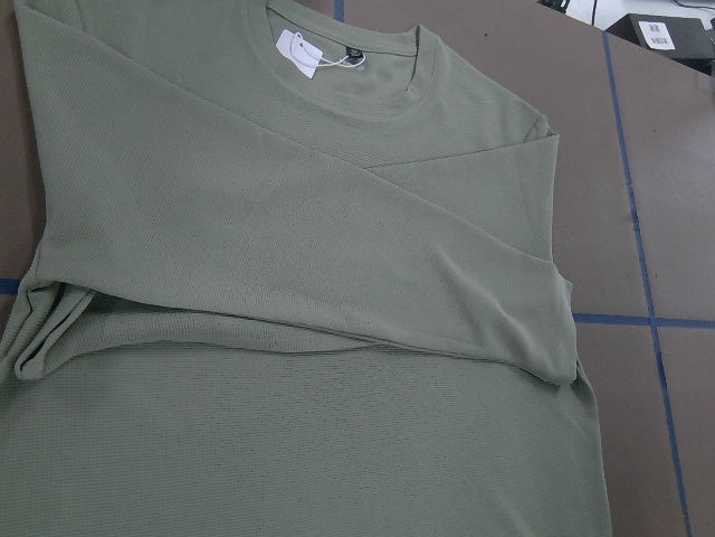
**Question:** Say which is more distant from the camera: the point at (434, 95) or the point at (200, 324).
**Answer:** the point at (434, 95)

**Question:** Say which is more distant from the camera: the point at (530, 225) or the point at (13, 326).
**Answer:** the point at (530, 225)

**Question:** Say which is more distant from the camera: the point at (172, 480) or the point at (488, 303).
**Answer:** the point at (488, 303)

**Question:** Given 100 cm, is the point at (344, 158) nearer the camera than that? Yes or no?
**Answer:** yes

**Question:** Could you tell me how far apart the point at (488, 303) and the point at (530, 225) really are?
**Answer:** 11.4 cm

